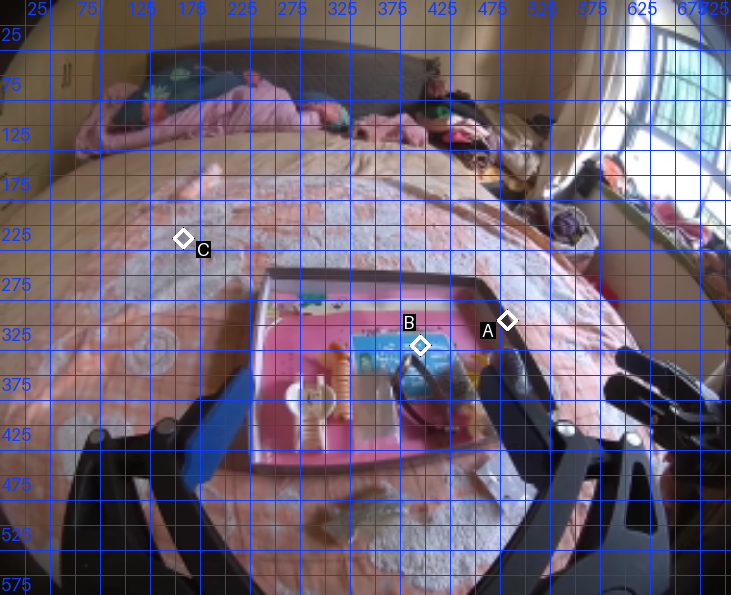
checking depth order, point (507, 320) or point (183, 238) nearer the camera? point (507, 320)
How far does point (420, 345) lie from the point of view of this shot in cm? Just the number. 31.5
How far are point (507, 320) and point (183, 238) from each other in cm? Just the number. 51.0
